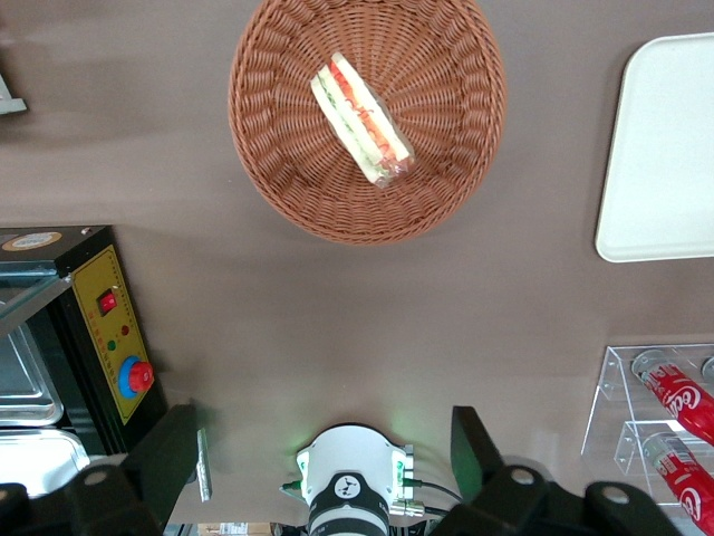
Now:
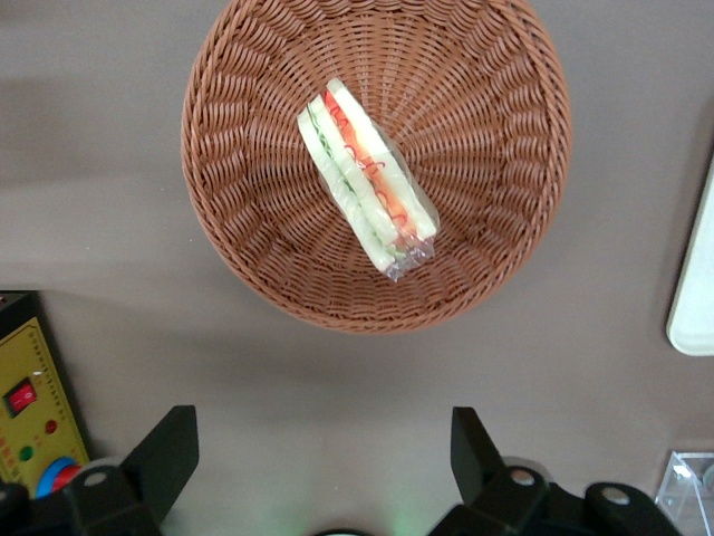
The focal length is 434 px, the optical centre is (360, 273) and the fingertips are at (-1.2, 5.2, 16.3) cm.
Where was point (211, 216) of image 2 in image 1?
[249, 156]
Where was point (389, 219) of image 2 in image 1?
[377, 147]
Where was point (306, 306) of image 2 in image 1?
[319, 224]
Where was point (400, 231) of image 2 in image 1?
[384, 154]
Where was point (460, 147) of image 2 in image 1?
[429, 102]
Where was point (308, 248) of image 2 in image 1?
[319, 183]
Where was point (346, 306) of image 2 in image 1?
[349, 225]
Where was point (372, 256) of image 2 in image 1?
[365, 173]
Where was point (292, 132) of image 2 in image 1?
[306, 93]
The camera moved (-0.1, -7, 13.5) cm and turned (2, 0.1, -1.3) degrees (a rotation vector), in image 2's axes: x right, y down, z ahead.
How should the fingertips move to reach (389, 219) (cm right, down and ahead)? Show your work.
Same point in image 1: (377, 147)
Lens distortion: small
Corrected for the turn = (377, 147) rotated by (-2, -0.1, 1.3) degrees = (379, 164)
Parallax in y = 164 − 219 = -55 px
Pixels from centre = 164 − 273 = -109 px
Depth = (focal length × move down − pixels from centre × move ahead) ÷ parallax = (434 × (-7) − (-109) × 13.5) ÷ (-55) = (-3038 − (-1471.5)) ÷ (-55) = -1566.5 ÷ (-55) = 28.5 cm
Right of the camera = (x − centre x) × depth ÷ focal length = (389 − 360) × 28.5 ÷ 434 = 1.9 cm
Down from the camera = (y − centre y) × depth ÷ focal length = (219 − 273) × 28.5 ÷ 434 = -3.5 cm
From the fingertips = (right, down, depth) − fingertips = (1.9, -3.5, 28.5) − (-1.2, 5.2, 16.3) = (3.1, -8.7, 12.2) cm
Would the fingertips close on that exact spot? no
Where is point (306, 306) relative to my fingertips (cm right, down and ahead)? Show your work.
Same point in image 1: (319, 224)
Lens distortion: small
Corrected for the turn = (319, 224) rotated by (-2, -0.1, 1.3) degrees = (319, 238)
Parallax in y = 238 − 306 = -68 px
Pixels from centre = 238 − 273 = -35 px
Depth = (focal length × move down − pixels from centre × move ahead) ÷ parallax = (434 × (-7) − (-35) × 13.5) ÷ (-68) = (-3038 − (-472.5)) ÷ (-68) = -2565.5 ÷ (-68) = 37.7 cm
Right of the camera = (x − centre x) × depth ÷ focal length = (306 − 360) × 37.7 ÷ 434 = -4.7 cm
Down from the camera = (y − centre y) × depth ÷ focal length = (306 − 273) × 37.7 ÷ 434 = 2.9 cm
From the fingertips = (right, down, depth) − fingertips = (-4.7, 2.9, 37.7) − (-1.2, 5.2, 16.3) = (-3.5, -2.3, 21.4) cm
Would the fingertips close on that exact spot? no
